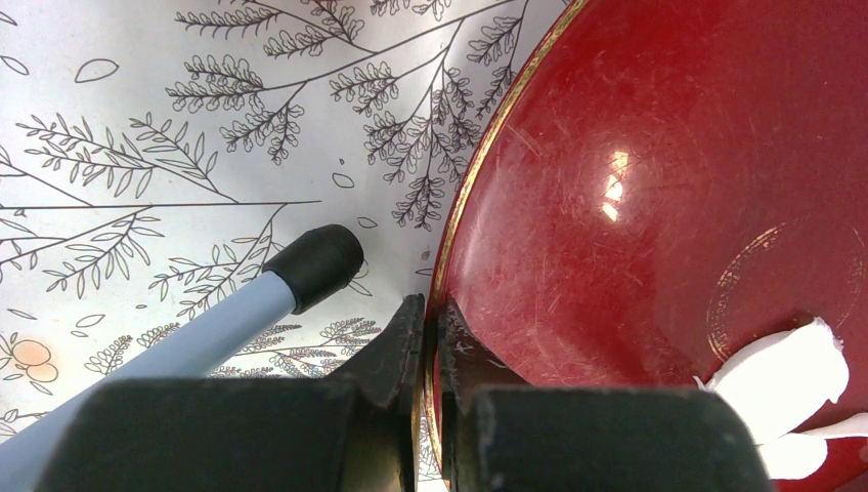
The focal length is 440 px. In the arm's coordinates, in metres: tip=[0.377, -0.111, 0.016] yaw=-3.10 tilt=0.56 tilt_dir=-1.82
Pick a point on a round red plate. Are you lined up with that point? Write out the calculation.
Round red plate: pixel (658, 240)
Going straight down, the gripper lands at: (428, 302)
Gap right in the picture ≈ 0.082 m
Gap up in the picture ≈ 0.020 m
Picture right, in the arm's axes = (cos(yaw), sin(yaw)) = (cos(-3.10), sin(-3.10)) = (-0.999, -0.042)
Picture up, in the arm's axes = (-sin(yaw), cos(yaw)) = (0.042, -0.999)
Move = gap right · picture right + gap up · picture up = 0.082 · (-0.999, -0.042) + 0.020 · (0.042, -0.999) = (-0.081, -0.023) m
Target = tip + move = (0.377, -0.111) + (-0.081, -0.023) = (0.296, -0.134) m
Length of the move = √((-0.081)² + (-0.023)²) = 0.084 m
Lined up (within 0.02 m)? 0.084 ≥ 0.02, so no
